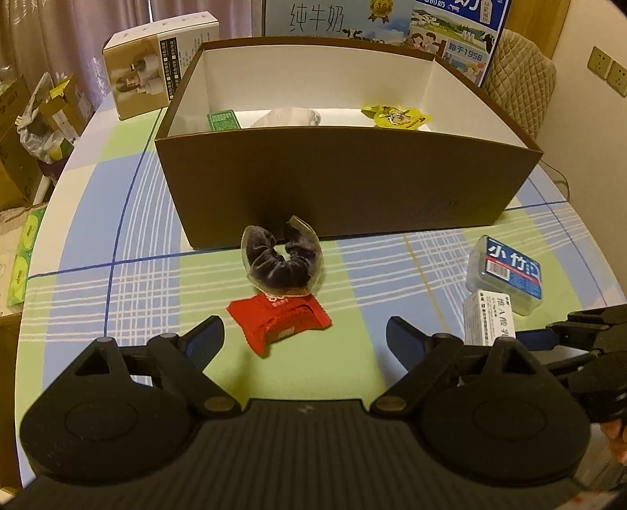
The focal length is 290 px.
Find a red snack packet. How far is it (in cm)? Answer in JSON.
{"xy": [280, 318], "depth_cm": 20.4}
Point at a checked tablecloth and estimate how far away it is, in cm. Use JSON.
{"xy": [98, 219], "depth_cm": 26.6}
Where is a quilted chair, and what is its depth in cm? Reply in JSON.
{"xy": [521, 74], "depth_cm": 55.3}
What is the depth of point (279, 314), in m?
0.21
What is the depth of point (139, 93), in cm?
35.7
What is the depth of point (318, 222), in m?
0.25
